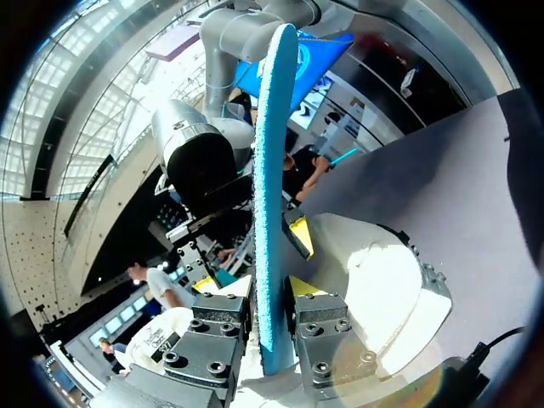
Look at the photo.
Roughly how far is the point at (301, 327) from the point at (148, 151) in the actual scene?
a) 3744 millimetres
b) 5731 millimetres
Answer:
b) 5731 millimetres
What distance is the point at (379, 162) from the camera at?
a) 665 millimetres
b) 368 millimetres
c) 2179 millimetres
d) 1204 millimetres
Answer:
b) 368 millimetres
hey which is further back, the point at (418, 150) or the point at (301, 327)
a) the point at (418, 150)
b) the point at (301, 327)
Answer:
a) the point at (418, 150)
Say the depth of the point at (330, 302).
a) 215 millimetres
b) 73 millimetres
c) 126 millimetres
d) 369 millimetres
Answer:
b) 73 millimetres
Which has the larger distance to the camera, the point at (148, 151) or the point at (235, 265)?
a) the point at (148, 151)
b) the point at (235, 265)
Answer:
a) the point at (148, 151)
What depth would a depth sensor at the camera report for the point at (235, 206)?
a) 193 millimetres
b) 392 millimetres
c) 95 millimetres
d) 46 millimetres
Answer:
a) 193 millimetres
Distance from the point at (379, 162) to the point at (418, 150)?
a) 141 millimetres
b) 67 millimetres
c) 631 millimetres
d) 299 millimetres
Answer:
a) 141 millimetres
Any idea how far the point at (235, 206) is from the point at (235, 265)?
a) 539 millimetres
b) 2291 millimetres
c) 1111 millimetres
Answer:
b) 2291 millimetres
